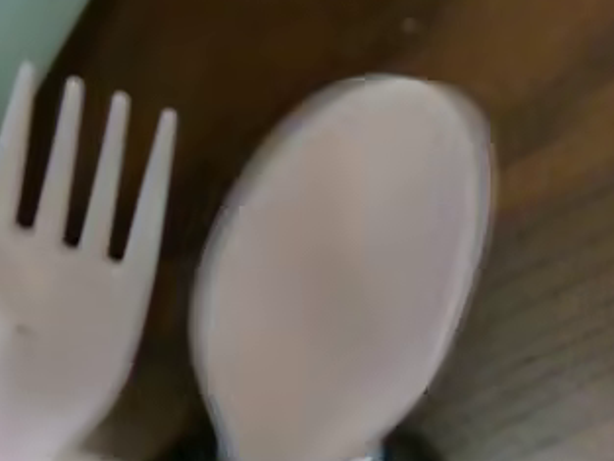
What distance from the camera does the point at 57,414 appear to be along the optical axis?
0.09m

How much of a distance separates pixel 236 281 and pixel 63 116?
0.03m

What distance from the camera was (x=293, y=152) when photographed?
7.7 cm

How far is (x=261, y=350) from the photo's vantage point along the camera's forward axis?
0.08m

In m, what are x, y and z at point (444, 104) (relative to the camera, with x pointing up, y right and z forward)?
(0.016, 0.017, 0.079)

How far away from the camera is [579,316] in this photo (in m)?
0.09

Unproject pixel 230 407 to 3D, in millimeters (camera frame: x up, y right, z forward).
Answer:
(-23, -10, 83)

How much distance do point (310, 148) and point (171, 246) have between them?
0.03m

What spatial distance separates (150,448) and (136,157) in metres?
0.04

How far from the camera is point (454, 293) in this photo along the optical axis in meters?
0.08

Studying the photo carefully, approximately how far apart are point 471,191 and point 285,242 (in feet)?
0.08

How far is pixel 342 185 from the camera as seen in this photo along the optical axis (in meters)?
0.08

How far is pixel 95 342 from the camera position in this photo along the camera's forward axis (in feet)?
0.29

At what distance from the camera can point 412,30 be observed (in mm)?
80

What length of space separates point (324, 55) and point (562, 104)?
0.03 meters

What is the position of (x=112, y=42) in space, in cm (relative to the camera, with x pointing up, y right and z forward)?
(2.4, -2.4, 8.0)

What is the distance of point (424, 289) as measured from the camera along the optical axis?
8.1 centimetres

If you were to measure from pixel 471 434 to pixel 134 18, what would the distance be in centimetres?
7.5
